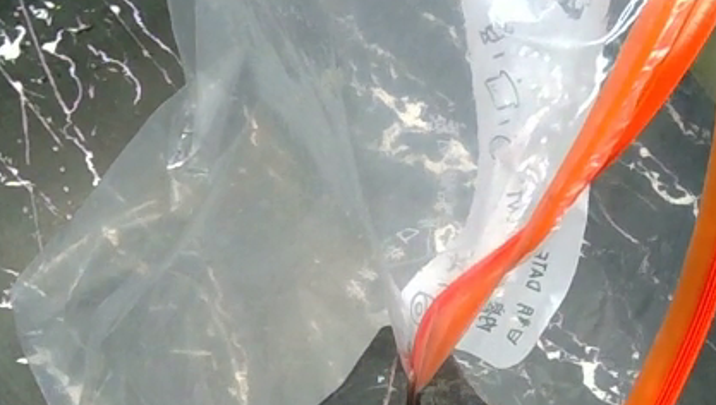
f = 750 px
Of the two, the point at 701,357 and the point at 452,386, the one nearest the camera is the point at 452,386.
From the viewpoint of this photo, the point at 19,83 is 0.374 metres away.
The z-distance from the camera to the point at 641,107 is 0.076 metres.
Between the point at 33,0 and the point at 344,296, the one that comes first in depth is the point at 344,296.
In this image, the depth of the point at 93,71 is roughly 0.385 metres.
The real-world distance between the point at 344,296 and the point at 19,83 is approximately 0.223 metres.
